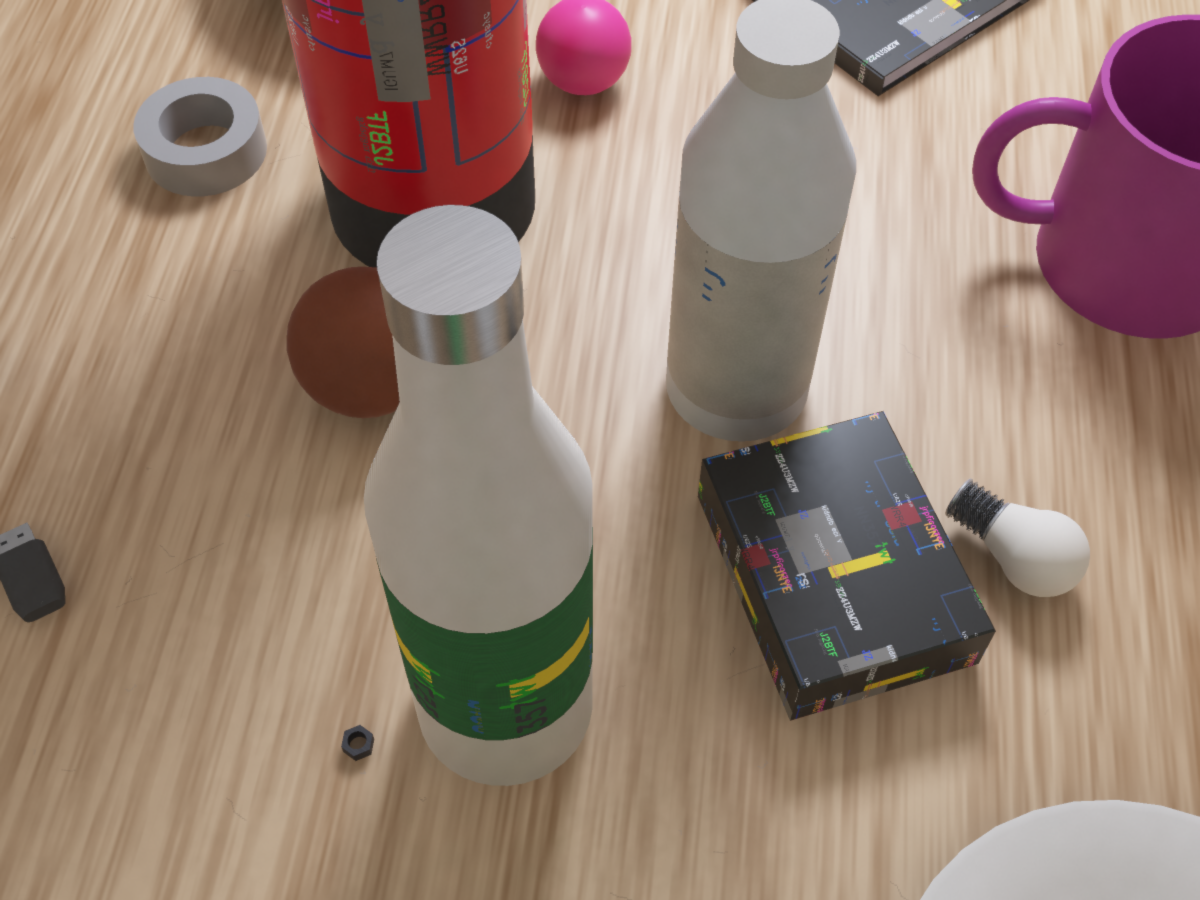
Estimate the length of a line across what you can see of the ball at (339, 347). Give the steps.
Physical span: about 5.3 cm
Edge pixels: (324, 276), (355, 417)
Span in the image = sqrt((355 - 324)^2 + (417 - 276)^2) = 144 px
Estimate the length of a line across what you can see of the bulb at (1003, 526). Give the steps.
Physical span: about 5.2 cm
Edge pixels: (955, 494), (1081, 578)
Span in the image = sqrt((1081 - 955)^2 + (578 - 494)^2) = 151 px
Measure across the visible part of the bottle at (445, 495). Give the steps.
Physical span: about 5.8 cm
Edge pixels: (364, 495), (592, 495)
Span in the image = 592 - 364 = 228 px
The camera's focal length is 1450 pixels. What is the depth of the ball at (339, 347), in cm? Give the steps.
Distance from the camera = focal length * physical span / span in the image = 1450 * 5.3 / 144 = 53.4 cm
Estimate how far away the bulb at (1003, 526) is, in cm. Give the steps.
Distance from the camera = focal length * physical span / span in the image = 1450 * 5.2 / 151 = 49.9 cm
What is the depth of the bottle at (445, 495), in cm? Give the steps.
Distance from the camera = focal length * physical span / span in the image = 1450 * 5.8 / 228 = 36.9 cm
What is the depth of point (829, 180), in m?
0.450
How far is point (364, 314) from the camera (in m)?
0.516
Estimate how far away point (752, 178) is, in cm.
44.4
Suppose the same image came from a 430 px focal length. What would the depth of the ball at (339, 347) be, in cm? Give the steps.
Distance from the camera = focal length * physical span / span in the image = 430 * 5.3 / 144 = 15.8 cm
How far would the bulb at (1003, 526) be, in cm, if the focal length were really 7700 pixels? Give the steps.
Distance from the camera = focal length * physical span / span in the image = 7700 * 5.2 / 151 = 265.2 cm
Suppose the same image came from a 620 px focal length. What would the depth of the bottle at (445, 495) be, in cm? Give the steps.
Distance from the camera = focal length * physical span / span in the image = 620 * 5.8 / 228 = 15.8 cm
